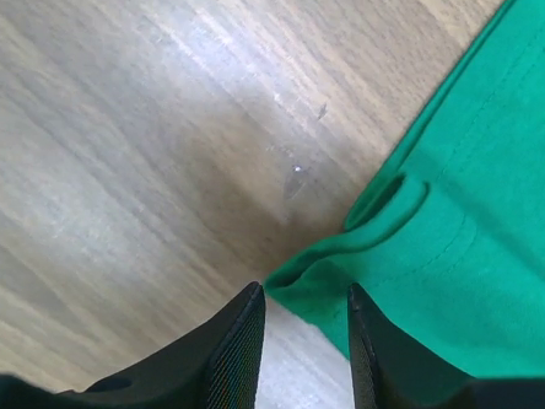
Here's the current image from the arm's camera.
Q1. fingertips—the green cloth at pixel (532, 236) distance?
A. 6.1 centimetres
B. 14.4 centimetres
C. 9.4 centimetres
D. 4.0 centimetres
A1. C

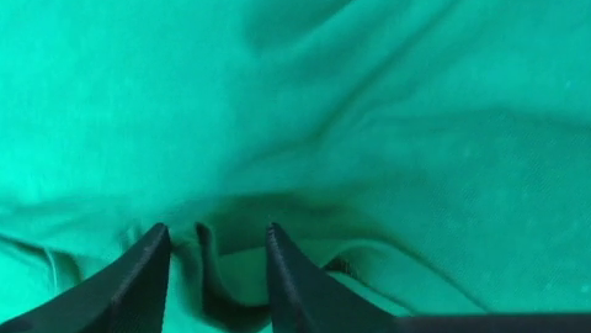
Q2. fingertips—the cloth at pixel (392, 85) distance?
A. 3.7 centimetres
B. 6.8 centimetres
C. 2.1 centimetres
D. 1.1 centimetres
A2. B

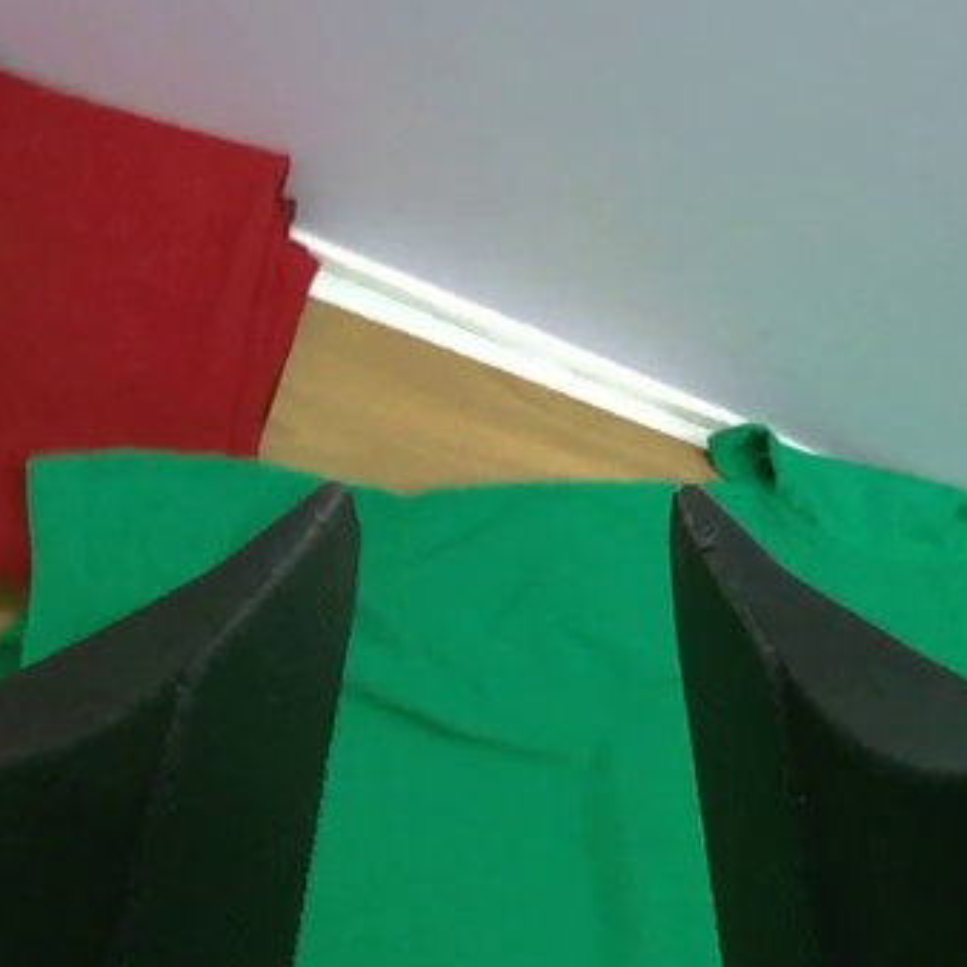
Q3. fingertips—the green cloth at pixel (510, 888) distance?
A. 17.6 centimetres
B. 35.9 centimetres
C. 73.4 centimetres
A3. B

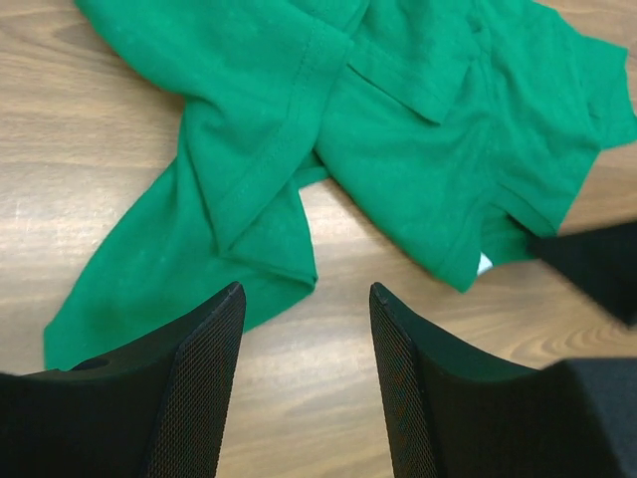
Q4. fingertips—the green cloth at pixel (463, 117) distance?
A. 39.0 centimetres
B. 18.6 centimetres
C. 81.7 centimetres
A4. B

